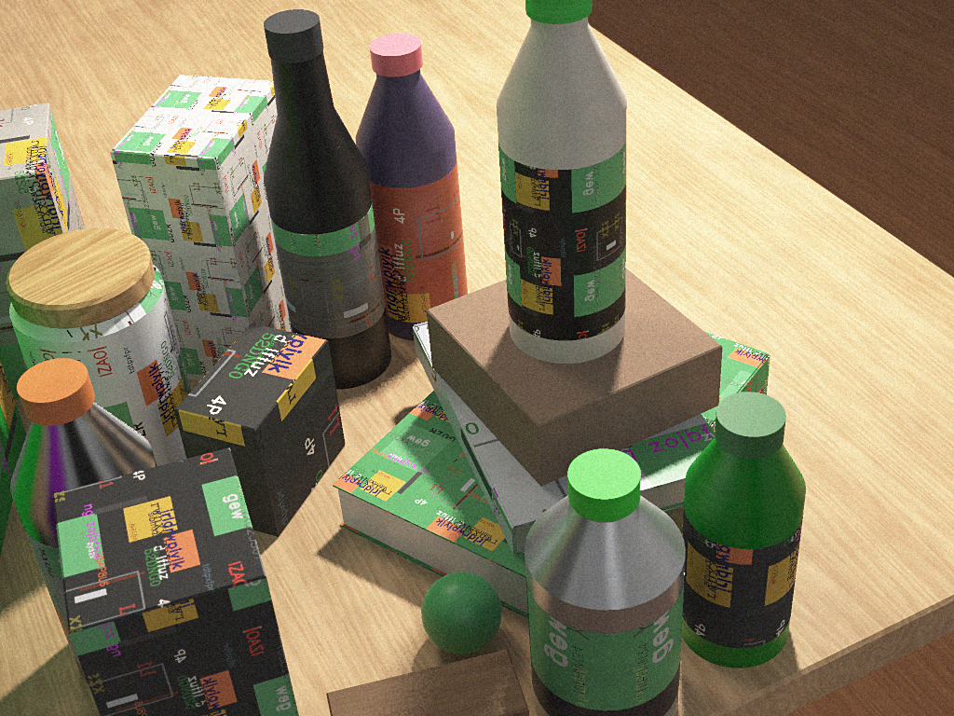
Q1. What's the length of the vector from the box at x=207, y=210 to the bottle at x=412, y=186 in inches?
A1. 4.8 inches

Q2. For my depth test, please say which of the spot at pixel x=773, y=265 and the spot at pixel x=905, y=471 is the farther object.
A2. The spot at pixel x=773, y=265

Q3. How far do you reckon the spot at pixel x=524, y=281 is from the spot at pixel x=99, y=626 in inches?
A3. 11.9 inches

